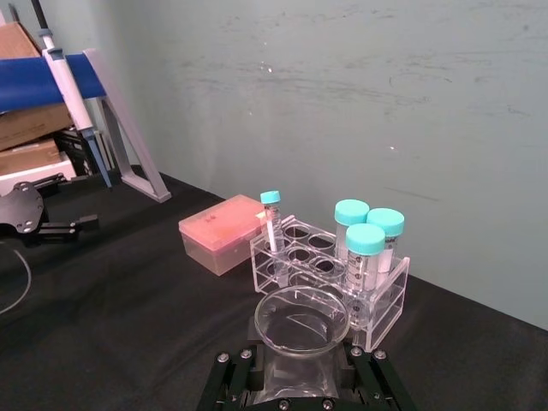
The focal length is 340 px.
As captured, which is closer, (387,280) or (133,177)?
(387,280)

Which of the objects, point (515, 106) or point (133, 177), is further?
point (133, 177)

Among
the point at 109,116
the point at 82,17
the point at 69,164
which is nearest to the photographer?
the point at 109,116

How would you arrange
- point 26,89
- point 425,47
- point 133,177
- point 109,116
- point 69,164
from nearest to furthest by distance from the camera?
point 26,89 → point 425,47 → point 109,116 → point 133,177 → point 69,164

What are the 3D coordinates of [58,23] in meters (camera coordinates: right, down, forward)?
(-0.995, -0.847, 1.548)

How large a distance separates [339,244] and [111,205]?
0.492 m

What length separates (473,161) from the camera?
58.2 centimetres

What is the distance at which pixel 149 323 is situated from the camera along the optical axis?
1.272ft

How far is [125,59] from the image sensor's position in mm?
1260

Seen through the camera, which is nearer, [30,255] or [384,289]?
[384,289]

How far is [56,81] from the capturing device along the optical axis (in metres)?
0.512

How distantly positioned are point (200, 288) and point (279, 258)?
120 mm

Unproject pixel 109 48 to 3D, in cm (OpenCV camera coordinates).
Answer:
(-64.3, -61.9, 130.9)

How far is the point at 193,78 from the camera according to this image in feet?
3.364

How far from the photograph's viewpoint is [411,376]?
30.9cm

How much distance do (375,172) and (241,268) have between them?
15.88 inches

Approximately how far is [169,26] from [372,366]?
1.111 metres

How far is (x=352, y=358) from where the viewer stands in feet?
0.436

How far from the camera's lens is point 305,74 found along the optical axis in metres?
0.744

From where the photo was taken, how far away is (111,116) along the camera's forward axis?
24.92 inches

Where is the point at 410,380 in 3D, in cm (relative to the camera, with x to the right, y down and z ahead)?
(12.5, 16.0, 30.6)

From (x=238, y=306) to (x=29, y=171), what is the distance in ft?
5.036

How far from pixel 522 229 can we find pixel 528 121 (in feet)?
0.610
